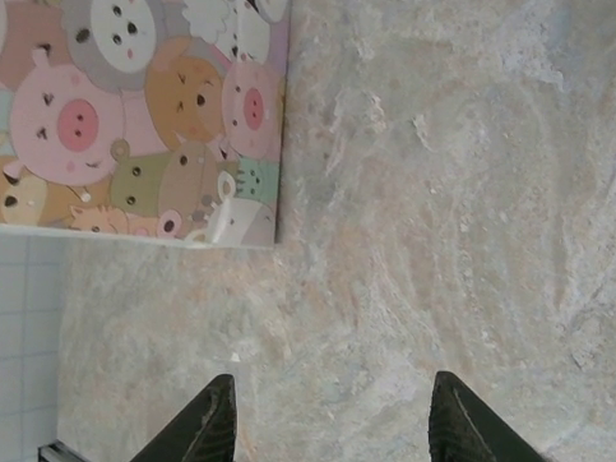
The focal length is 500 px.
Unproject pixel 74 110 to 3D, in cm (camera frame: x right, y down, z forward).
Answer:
(-12.3, -6.4, 26.5)

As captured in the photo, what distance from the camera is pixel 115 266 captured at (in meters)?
0.599

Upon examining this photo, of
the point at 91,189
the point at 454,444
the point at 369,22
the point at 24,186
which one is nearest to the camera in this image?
the point at 454,444

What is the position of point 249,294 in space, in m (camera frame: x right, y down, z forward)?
(-0.048, 0.051, 0.413)

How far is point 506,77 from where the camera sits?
0.261 metres

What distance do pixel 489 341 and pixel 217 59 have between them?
0.802 feet

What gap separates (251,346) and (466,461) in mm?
347

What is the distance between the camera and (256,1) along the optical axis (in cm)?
36.1

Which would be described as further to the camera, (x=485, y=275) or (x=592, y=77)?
(x=485, y=275)

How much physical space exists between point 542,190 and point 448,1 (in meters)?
0.127

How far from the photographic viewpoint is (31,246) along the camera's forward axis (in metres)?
0.765

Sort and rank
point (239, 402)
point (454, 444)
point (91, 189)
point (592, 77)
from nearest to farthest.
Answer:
point (454, 444) → point (592, 77) → point (91, 189) → point (239, 402)

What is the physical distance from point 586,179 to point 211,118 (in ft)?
0.740

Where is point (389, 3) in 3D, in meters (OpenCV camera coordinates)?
(0.053, -0.148, 0.318)

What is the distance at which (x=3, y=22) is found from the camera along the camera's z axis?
0.238m

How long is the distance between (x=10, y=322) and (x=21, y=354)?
0.163ft

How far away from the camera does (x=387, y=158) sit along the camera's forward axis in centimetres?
31.6

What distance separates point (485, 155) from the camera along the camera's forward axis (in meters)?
0.269

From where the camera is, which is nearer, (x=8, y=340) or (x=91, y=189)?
(x=91, y=189)

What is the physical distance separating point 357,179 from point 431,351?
0.120 m

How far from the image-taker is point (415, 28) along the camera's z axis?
0.304 meters

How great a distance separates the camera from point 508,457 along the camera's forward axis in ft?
0.205

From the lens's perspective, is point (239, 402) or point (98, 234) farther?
point (239, 402)
